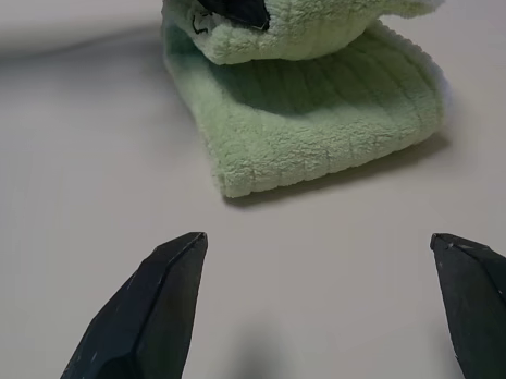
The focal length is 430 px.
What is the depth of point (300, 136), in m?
0.202
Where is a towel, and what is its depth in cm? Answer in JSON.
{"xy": [316, 96], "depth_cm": 21.8}
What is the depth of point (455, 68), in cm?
27.9
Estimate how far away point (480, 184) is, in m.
0.208
